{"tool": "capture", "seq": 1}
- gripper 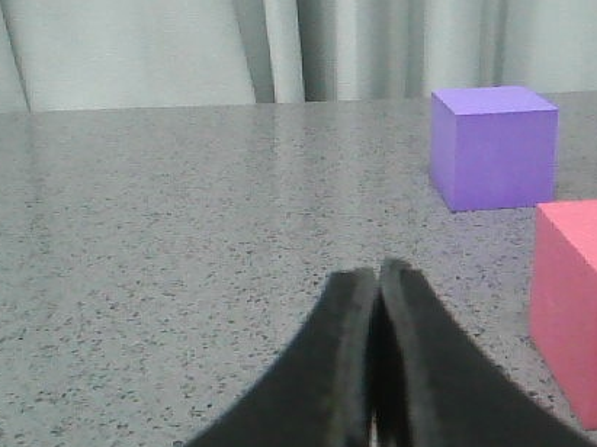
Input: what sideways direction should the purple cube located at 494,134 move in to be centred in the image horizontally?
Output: left
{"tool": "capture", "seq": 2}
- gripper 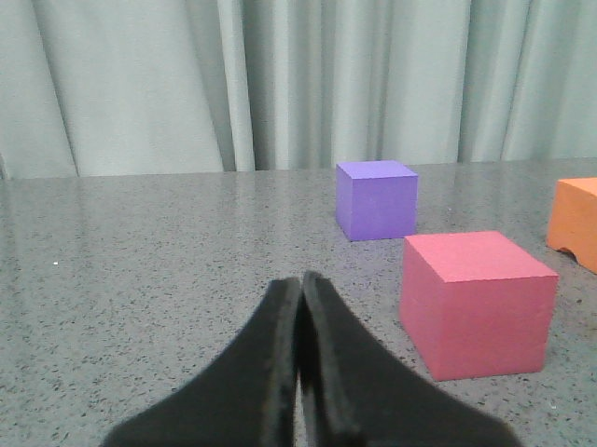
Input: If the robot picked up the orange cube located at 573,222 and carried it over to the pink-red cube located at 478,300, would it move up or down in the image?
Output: down
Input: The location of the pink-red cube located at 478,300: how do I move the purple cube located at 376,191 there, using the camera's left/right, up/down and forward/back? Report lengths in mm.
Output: right 21 millimetres, down 58 millimetres, back 173 millimetres
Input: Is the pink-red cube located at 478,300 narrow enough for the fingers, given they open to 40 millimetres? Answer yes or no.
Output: no
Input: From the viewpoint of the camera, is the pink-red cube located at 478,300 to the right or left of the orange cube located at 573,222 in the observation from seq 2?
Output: left
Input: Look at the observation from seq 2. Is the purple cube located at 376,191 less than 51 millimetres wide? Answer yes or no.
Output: no
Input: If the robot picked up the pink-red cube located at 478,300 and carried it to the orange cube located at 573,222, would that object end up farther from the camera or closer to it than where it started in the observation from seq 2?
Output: farther
